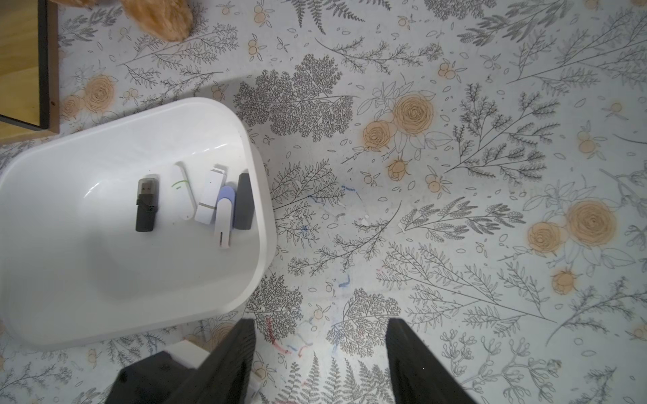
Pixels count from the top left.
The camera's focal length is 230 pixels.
To aim at the teddy bear, must I shift up or down in what my camera sees? Up
Determine whether the teddy bear is positioned to the right of the gripper in the frame. Reply YES or NO. NO
how far till the fingertips are even with the teddy bear 0.217 m
